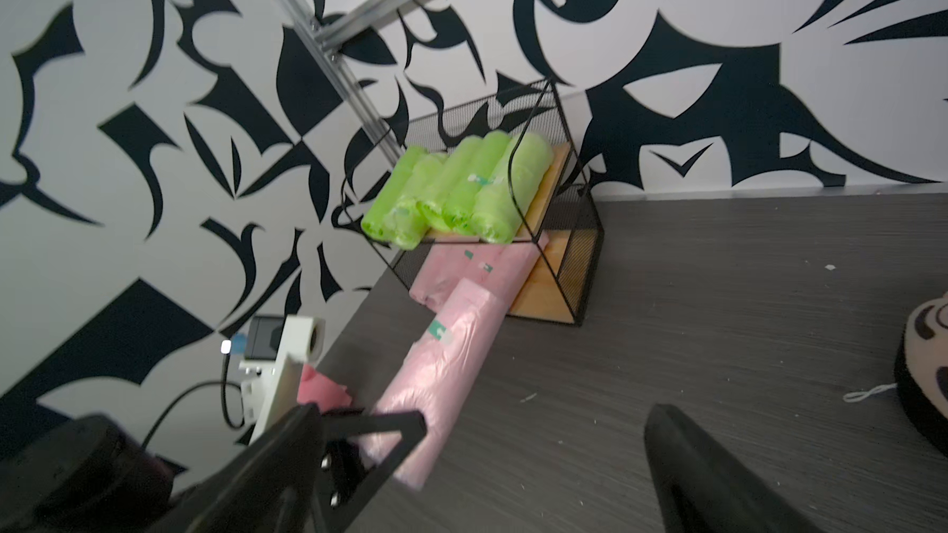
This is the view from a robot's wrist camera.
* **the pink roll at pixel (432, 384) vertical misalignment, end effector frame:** down: 13.1 cm
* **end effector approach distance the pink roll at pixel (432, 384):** 12.1 cm
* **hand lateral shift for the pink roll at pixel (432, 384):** left: 4.4 cm
